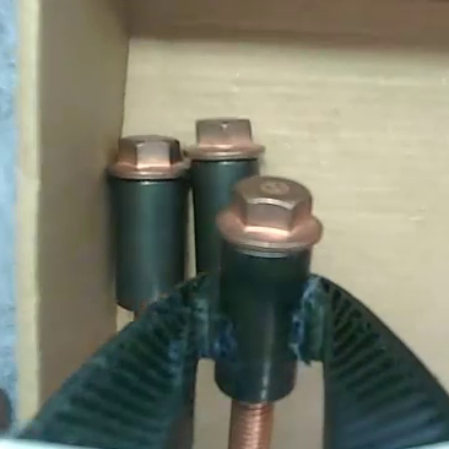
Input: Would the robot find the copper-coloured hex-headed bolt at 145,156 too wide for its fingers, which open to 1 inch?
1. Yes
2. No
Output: 2
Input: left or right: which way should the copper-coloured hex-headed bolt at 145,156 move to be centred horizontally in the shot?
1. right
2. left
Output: 1
